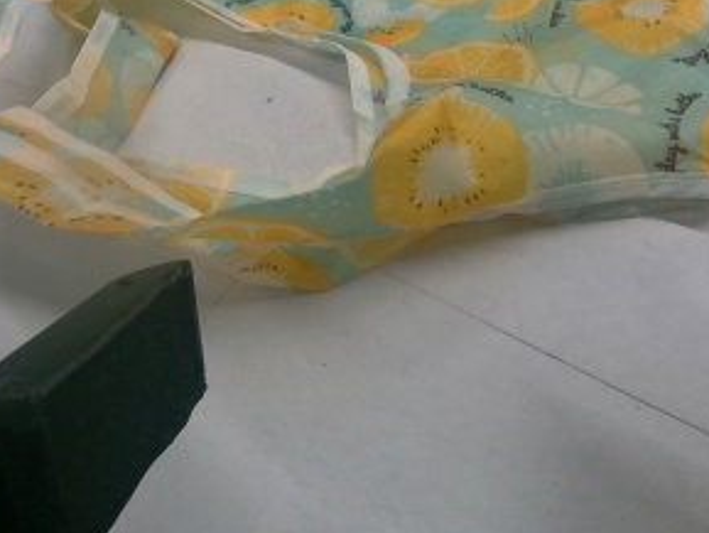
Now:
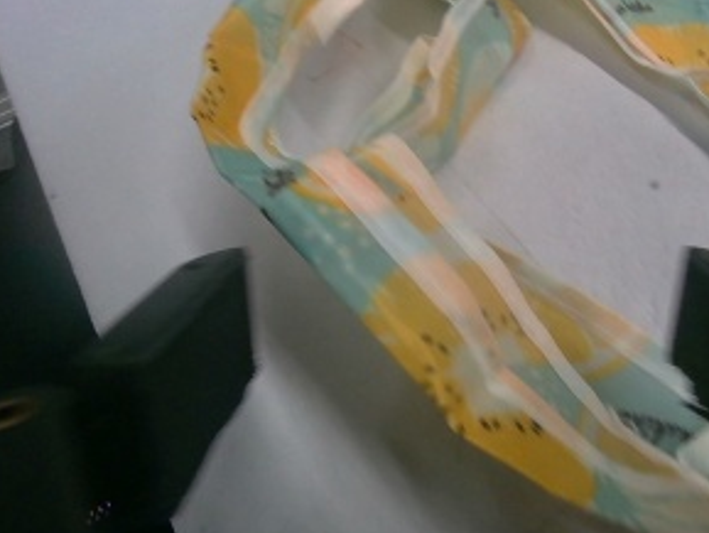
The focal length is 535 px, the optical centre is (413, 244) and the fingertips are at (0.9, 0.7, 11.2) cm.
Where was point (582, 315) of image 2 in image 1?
[199, 178]
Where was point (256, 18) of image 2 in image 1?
out of view
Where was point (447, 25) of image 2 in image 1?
[86, 47]
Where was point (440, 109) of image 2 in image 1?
[88, 99]
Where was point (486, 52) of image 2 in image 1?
[134, 60]
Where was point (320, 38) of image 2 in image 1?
out of view
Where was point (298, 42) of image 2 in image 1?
out of view
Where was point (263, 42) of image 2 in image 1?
out of view
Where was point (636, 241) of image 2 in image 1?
[259, 136]
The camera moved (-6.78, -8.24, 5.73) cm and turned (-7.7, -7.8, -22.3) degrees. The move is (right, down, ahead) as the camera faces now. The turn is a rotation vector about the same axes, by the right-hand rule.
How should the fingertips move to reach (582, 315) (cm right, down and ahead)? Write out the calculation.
In image 1: (199, 178)
Lens distortion: small
Without the rotation = (199, 178) rotated by (7.7, 7.8, 22.3) degrees = (326, 46)
Disparity in y = 46 - 315 = -269 px
Pixels from centre = 46 - 244 = -198 px
Depth = (focal length · move down - pixels from centre · move ahead) / disparity = (535 · (-8.24) - (-198) · 5.73) / (-269) = (-4408.4 - (-1134.54)) / (-269) = -3273.86 / (-269) = 12.2 cm
Right of the camera = (x - centre x) · depth / focal length = (582 - 413) · 12.2 / 535 = 3.9 cm
Down from the camera = (y - centre y) · depth / focal length = (315 - 244) · 12.2 / 535 = 1.6 cm
From the fingertips = (right, down, depth) - fingertips = (3.9, 1.6, 12.2) - (0.9, 0.7, 11.2) = (3.0, 0.9, 1.0) cm
Is that point where the fingertips would close? maybe
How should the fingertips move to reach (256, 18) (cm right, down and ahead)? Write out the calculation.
In image 1: out of view, so can't triangulate
Depth by eye ≈ 13.0 cm
Right of the camera = (x - centre x) · depth / focal length = (256 - 413) · 13.0 / 535 = -3.8 cm
Down from the camera = (y - centre y) · depth / focal length = (18 - 244) · 13.0 / 535 = -5.5 cm
From the fingertips = (right, down, depth) - fingertips = (-3.8, -5.5, 13.0) - (0.9, 0.7, 11.2) = (-4.7, -6.2, 1.8) cm
Is that point where the fingertips would close? no
